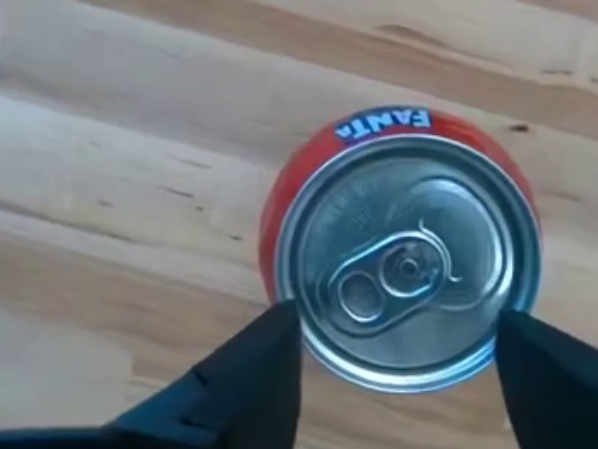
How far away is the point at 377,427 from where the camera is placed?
0.822 feet

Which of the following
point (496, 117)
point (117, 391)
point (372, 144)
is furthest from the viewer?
point (117, 391)

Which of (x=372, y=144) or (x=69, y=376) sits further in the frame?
(x=69, y=376)

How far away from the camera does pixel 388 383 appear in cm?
11.4

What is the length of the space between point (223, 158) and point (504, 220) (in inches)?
5.78

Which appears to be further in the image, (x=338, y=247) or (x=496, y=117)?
(x=496, y=117)

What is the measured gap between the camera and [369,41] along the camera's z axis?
220 mm

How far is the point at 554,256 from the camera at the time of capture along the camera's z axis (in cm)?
22.9

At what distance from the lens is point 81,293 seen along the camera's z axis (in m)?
0.251

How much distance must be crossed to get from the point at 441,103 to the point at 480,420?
142 millimetres

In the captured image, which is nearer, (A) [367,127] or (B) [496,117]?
(A) [367,127]

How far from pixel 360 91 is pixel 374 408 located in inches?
5.46

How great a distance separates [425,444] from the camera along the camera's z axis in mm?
250

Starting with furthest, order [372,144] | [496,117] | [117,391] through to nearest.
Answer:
[117,391]
[496,117]
[372,144]

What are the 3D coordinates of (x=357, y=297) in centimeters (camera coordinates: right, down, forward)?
(1.2, 1.5, 11.2)

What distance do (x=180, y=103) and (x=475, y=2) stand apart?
12.3 cm

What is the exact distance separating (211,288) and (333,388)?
0.228ft

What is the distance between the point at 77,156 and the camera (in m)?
0.240

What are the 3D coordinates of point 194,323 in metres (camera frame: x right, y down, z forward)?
(-0.044, 0.043, 0.249)

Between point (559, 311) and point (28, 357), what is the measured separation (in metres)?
0.234

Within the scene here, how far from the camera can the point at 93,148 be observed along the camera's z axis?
238 mm

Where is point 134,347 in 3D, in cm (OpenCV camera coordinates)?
(-7.1, 5.4, 25.4)

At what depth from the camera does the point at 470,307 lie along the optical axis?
0.111 m
